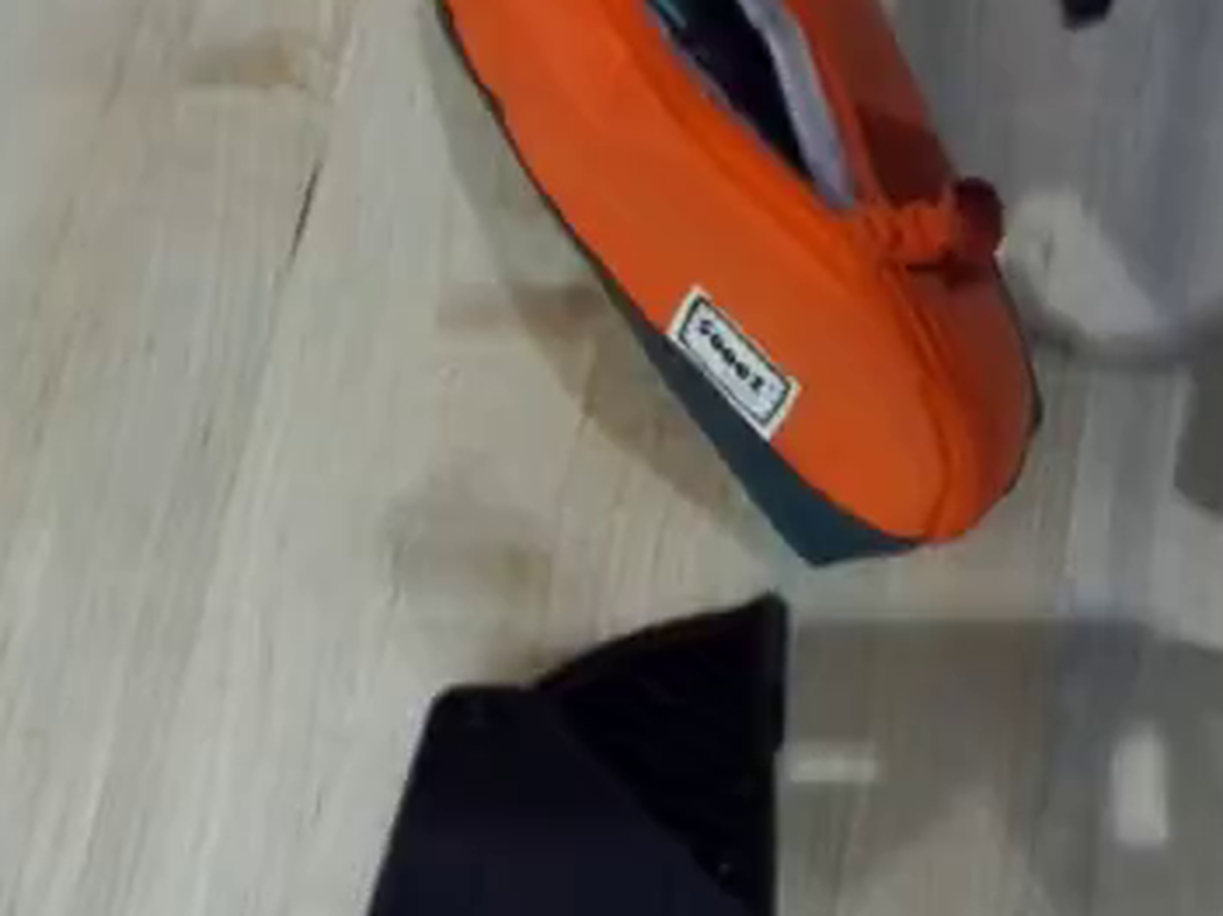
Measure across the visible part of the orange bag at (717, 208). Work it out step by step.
Actual span ≈ 8.8 cm
Edges: (603, 273), (919, 96)
Span in pixels = √((919 - 603)² + (273 - 96)²) = 362 px
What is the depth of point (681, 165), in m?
0.273
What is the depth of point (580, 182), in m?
0.302
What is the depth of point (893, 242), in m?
0.257
